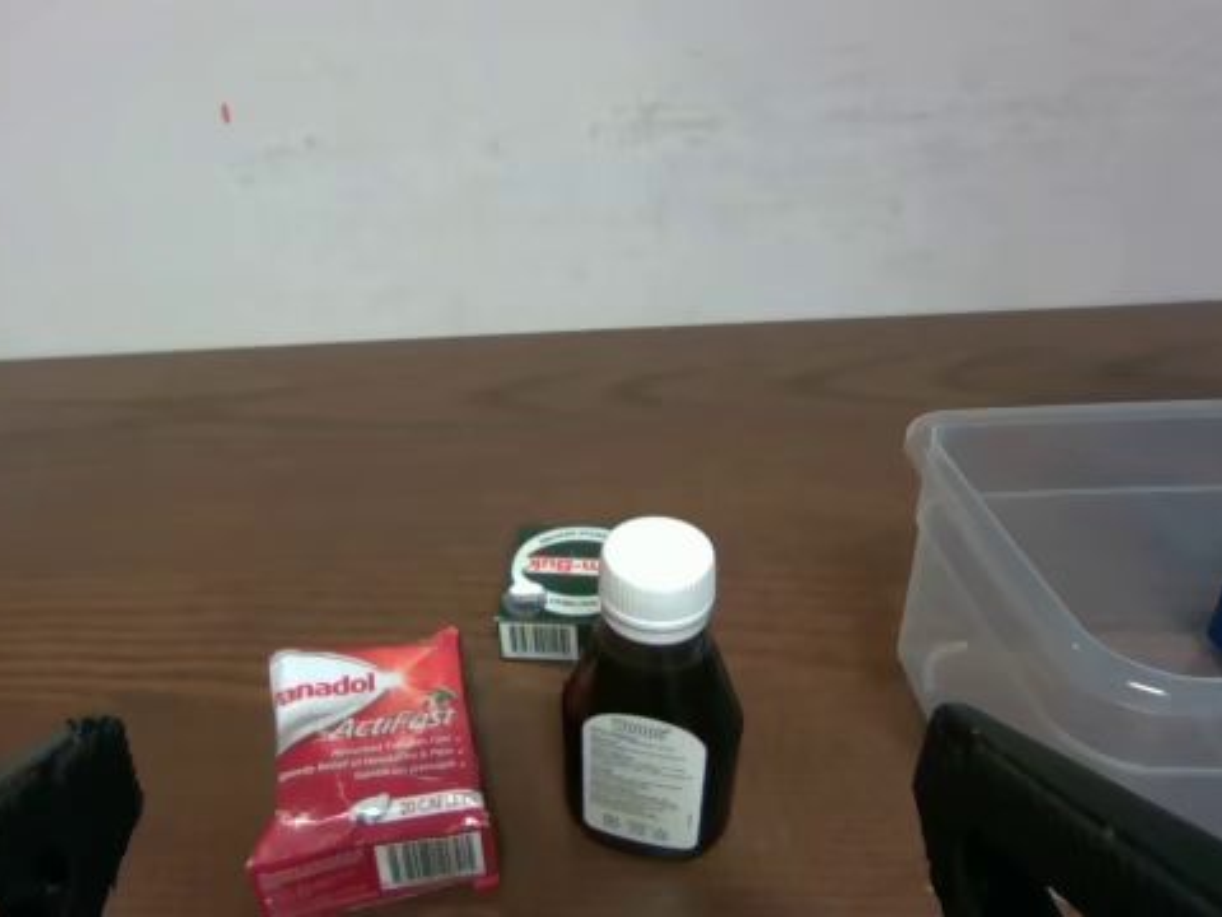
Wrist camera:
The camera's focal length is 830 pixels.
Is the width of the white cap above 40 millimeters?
no
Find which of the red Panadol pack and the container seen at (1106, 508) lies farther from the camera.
the container
